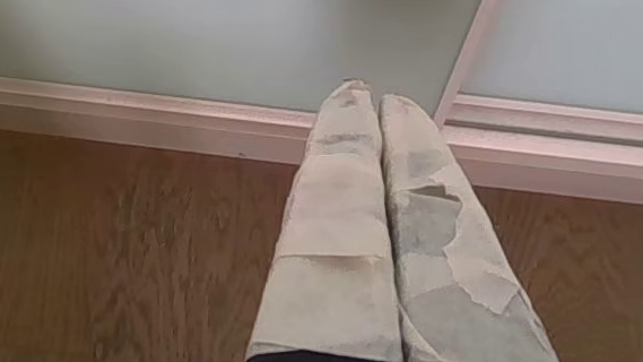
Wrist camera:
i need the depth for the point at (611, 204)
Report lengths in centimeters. 79.7
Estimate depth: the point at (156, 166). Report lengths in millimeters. 758
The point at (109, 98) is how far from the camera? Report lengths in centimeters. 70.4
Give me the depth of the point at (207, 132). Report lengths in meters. 0.738
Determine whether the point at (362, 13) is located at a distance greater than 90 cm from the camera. nope
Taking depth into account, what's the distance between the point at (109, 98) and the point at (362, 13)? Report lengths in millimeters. 295
